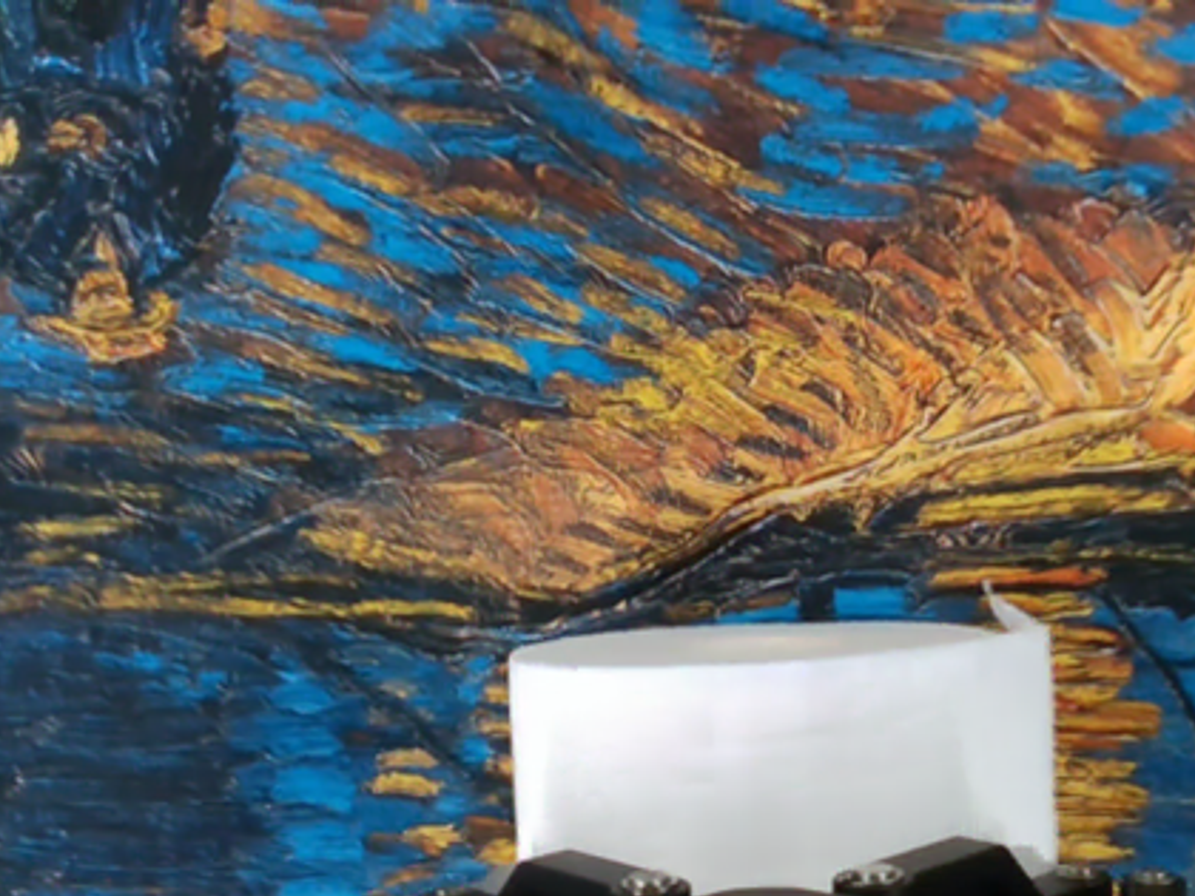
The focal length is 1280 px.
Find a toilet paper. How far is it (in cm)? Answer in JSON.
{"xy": [749, 755], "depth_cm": 23.6}
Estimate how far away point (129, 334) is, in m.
0.351
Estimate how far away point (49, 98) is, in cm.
35.0
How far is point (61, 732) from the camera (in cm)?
35.3
